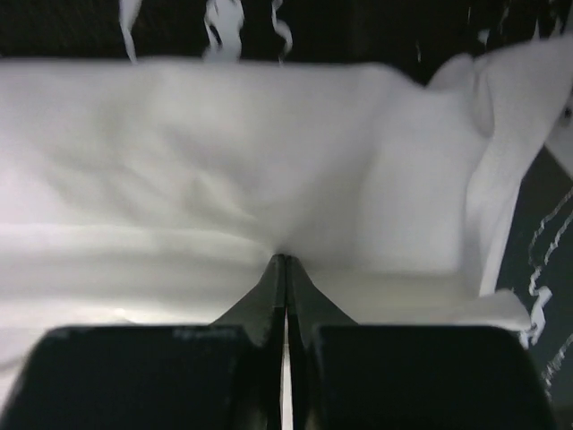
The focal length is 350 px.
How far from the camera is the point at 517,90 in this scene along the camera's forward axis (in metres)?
0.12

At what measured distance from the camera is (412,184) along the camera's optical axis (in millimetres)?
137

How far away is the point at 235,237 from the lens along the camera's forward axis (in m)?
0.14

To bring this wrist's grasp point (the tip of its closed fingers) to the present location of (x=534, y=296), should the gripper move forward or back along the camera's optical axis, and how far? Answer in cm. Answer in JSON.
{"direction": "forward", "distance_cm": 3.6}

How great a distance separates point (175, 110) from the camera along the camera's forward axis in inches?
4.55

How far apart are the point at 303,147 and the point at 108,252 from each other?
0.286 feet

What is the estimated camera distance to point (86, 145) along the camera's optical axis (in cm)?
11.8

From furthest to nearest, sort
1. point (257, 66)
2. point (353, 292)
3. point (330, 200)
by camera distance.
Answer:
point (353, 292) → point (330, 200) → point (257, 66)

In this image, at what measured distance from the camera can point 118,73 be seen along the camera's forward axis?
0.358 ft

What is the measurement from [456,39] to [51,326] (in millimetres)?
195

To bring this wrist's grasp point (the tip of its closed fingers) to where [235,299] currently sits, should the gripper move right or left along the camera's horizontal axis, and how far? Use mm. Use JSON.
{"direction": "left", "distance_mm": 21}

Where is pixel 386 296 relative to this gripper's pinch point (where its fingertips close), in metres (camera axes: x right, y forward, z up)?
(0.046, 0.011, -0.016)

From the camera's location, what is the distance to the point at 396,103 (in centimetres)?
12.2

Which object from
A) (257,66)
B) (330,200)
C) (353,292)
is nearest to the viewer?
(257,66)

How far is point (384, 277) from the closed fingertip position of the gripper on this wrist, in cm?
4.5

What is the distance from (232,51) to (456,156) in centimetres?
8.9

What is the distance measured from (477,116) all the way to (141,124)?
11.9cm

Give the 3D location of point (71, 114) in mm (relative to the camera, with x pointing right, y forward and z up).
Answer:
(-71, 113, 34)

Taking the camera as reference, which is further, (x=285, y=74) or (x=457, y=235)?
(x=457, y=235)

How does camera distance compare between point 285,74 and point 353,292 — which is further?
point 353,292

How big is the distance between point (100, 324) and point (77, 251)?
0.04 metres

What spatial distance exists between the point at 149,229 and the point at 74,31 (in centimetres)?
6.9

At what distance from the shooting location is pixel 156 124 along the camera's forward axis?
117 millimetres

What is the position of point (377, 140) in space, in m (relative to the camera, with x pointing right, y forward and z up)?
(0.032, 0.127, 0.029)

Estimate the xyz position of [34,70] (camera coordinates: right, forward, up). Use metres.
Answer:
(-0.078, 0.106, 0.046)

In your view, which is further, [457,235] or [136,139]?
[457,235]

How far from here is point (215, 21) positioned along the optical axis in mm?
105
